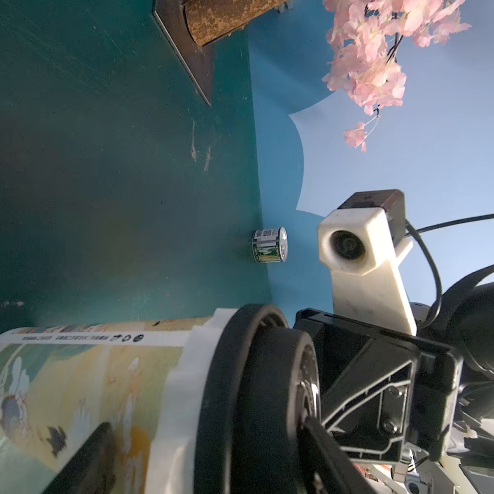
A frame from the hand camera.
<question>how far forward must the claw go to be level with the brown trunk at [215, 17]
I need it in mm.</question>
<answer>374</answer>
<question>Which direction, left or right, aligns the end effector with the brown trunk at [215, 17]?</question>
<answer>right</answer>
